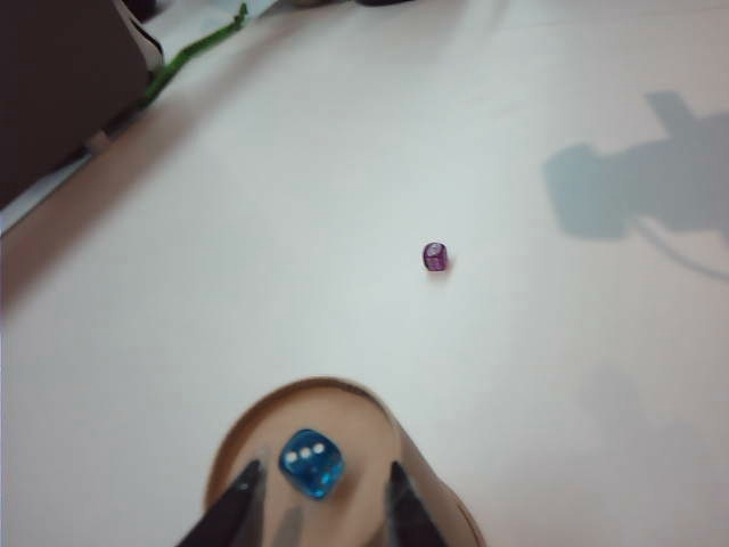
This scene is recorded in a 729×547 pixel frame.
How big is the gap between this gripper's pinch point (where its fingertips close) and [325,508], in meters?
0.031

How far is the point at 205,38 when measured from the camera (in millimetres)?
684

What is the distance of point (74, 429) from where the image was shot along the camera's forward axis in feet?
0.931

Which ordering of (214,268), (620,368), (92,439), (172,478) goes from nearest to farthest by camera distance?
(620,368) → (172,478) → (92,439) → (214,268)

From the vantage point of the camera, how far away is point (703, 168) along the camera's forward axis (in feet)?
0.953

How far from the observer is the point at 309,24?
0.638 metres

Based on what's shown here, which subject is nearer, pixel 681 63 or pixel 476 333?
pixel 476 333

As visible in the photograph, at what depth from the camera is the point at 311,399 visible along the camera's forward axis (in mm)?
145

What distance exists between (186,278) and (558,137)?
0.880ft

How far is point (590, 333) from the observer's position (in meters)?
0.239

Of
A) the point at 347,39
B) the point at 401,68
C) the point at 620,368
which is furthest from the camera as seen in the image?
the point at 347,39

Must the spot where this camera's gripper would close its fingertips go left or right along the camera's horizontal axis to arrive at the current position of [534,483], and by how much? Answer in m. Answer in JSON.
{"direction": "right", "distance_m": 0.071}

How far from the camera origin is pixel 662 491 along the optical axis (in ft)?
0.612

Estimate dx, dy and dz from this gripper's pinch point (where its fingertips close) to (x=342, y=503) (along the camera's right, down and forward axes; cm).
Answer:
(0.2, 1.5, 2.6)

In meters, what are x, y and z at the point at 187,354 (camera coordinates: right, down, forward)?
(-0.108, 0.046, 0.300)

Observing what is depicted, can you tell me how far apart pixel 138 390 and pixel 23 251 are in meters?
0.235

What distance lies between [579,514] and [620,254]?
134 millimetres

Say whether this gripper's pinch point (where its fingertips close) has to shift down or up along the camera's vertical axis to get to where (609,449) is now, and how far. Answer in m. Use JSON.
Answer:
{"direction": "down", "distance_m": 0.030}

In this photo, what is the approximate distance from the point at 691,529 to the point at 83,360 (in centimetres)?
32.4

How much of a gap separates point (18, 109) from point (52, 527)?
1.213 ft

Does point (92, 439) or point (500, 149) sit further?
point (500, 149)

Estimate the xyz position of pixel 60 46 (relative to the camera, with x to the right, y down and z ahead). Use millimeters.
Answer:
(-287, -209, 474)

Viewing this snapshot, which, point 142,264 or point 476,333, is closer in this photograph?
point 476,333

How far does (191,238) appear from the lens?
0.383m

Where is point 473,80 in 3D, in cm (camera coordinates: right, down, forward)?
(8.3, -16.2, 43.2)

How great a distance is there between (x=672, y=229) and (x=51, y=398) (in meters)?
0.358

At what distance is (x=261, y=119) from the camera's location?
19.33 inches
